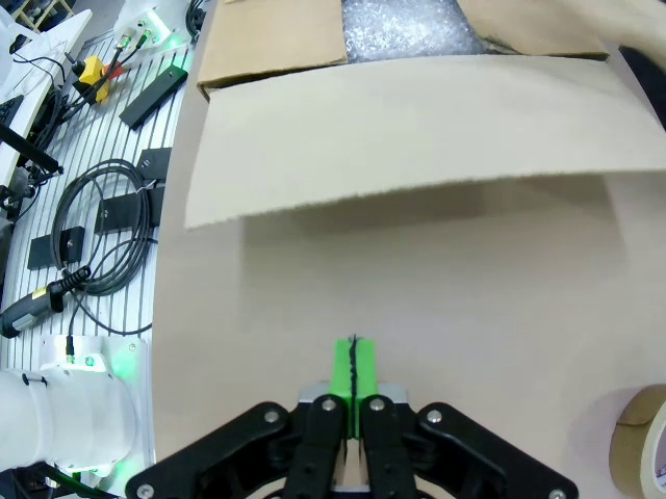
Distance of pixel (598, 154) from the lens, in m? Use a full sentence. Pixel (598, 154) sits 0.18 meters from the camera.
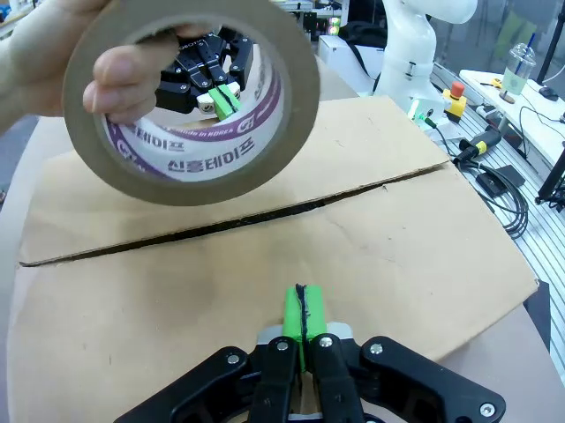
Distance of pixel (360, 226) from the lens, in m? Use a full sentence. Pixel (360, 226) sits 0.20 meters from the camera.
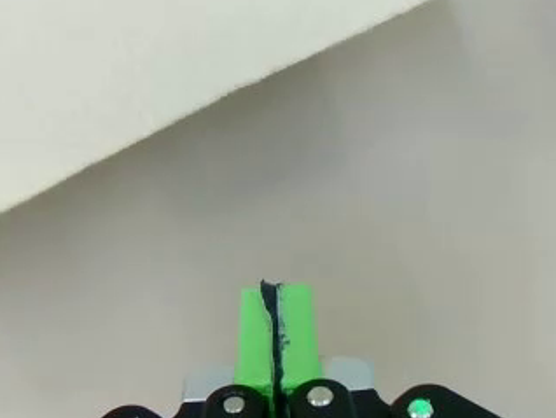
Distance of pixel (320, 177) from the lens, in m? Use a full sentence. Pixel (320, 177) sits 0.40 meters from the camera.
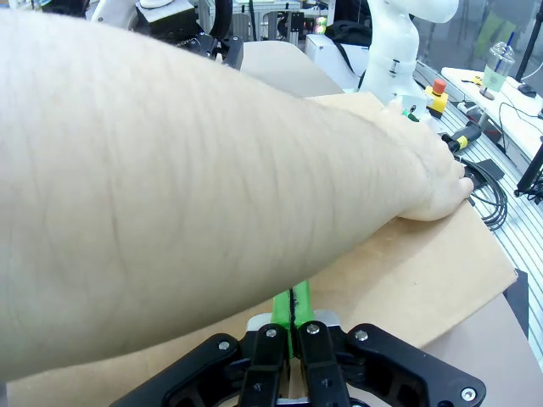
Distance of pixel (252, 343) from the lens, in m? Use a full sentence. Pixel (252, 343) sits 0.10 meters from the camera.
